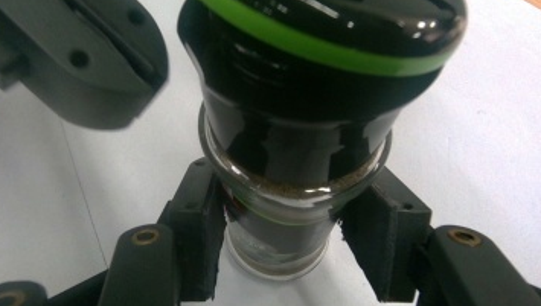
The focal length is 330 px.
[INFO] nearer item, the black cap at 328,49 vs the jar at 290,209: the black cap
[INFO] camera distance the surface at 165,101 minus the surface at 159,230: 11.1cm
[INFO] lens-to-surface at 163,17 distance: 21.3cm
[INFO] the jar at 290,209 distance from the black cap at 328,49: 3.4cm
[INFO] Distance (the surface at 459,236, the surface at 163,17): 20.9cm
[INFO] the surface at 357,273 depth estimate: 13.1cm
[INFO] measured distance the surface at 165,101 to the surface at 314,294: 12.1cm
